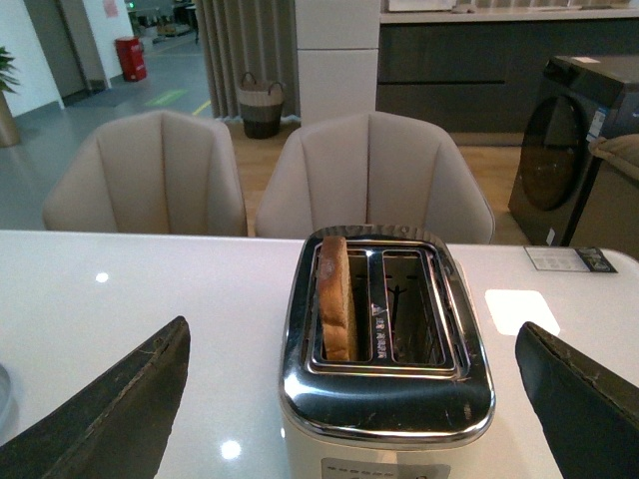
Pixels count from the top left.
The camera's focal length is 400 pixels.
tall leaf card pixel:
Not visible
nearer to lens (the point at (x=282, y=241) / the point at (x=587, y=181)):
The point at (x=282, y=241)
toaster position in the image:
(x=384, y=400)
